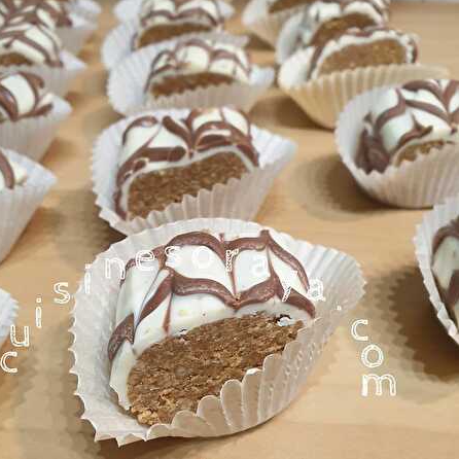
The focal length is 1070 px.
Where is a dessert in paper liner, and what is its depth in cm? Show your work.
Position in the image: (233, 393)
Edge pixels: (76, 375), (362, 294)
Size in the image = sqrt((362 - 76)^2 + (375 - 294)^2) = 297 px
Physical size: about 6.2 cm
Depth = focal length * physical size / size in the image = 1070 * 6.2 / 297 = 22.3 cm
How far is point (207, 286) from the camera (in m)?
0.216
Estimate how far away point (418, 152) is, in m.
0.285
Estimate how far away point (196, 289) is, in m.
0.216
